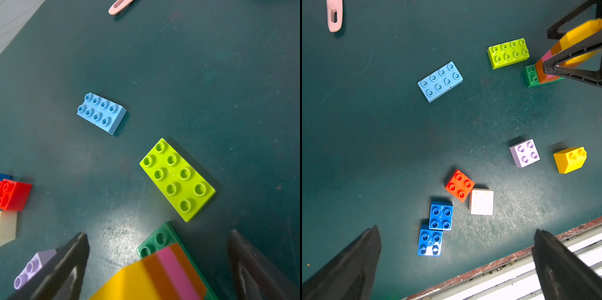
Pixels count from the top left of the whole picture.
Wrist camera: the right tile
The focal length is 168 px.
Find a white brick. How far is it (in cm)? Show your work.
Position in the image: (481, 202)
Edge pixels: (469, 201), (493, 202)
Apparent size = √((493 − 469)² + (202 − 201)²) = 24 px
Physical size ≈ 3.4 cm
Depth = focal length × physical size ÷ apparent size = 168 × 3.4 ÷ 24 = 23.8 cm
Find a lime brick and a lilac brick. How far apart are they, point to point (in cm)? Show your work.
Lime brick: pixel (508, 53), depth ≈ 26.1 cm
Lilac brick: pixel (524, 153), depth ≈ 24.9 cm
Offset in the image plane ≈ 14.7 cm
Depth offset = 26.1 − 24.9 = 1.2 cm
Straight-line distance = √(offset in the image plane² + depth offset²) = √(14.7² + 1.2²) = 14.7 cm
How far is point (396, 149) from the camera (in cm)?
24.9
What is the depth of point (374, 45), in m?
0.256
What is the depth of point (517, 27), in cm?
28.1
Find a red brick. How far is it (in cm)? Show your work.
Position in the image: (460, 185)
Edge pixels: (453, 196), (466, 176)
Apparent size = √((466 − 453)² + (196 − 176)²) = 24 px
Physical size ≈ 3.2 cm
Depth = focal length × physical size ÷ apparent size = 168 × 3.2 ÷ 24 = 22.4 cm
